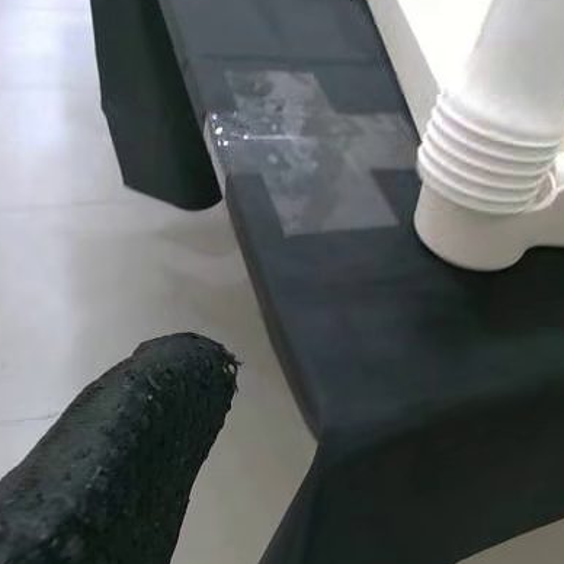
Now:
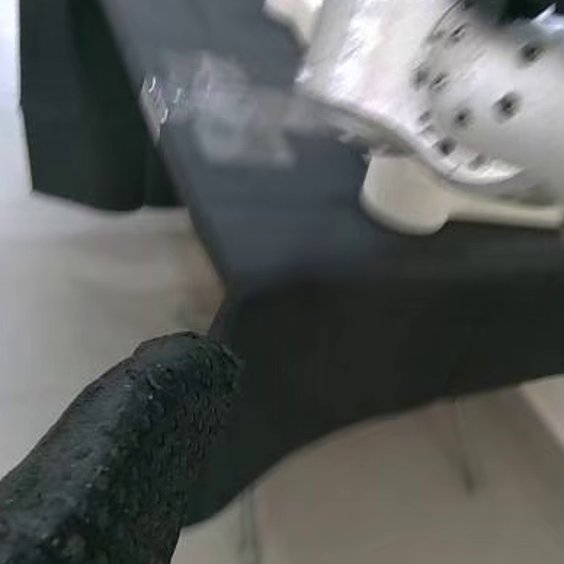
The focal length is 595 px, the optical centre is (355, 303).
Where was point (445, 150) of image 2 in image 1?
moved
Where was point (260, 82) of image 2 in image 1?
[340, 106]
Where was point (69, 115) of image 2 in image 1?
[146, 115]
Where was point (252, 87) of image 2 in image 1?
[330, 116]
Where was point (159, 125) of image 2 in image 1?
[223, 177]
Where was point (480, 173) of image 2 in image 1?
moved
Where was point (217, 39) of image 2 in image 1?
[288, 52]
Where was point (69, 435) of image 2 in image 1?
on the gripper
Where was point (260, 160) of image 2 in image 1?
[344, 225]
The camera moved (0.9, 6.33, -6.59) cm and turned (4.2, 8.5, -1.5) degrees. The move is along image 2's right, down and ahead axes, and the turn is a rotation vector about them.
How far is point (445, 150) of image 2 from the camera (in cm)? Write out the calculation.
Same point in image 1: it moved, so can't triangulate
Depth: about 18.9 cm
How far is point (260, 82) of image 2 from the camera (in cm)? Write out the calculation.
Same point in image 1: (340, 106)
Lens distortion: small
With the camera's turn undone = (340, 106) rotated by (-4.2, -8.5, 1.5) degrees = (257, 150)
Disparity in y = 150 - 82 = 68 px
Pixels from centre = 150 - 303 = -153 px
Depth = (focal length * move down - pixels from centre * move ahead) / disparity = (595 * 6.33 - (-153) * (-6.59)) / 68 = (3766.35 - 1008.27) / 68 = 2758.08 / 68 = 40.6 cm
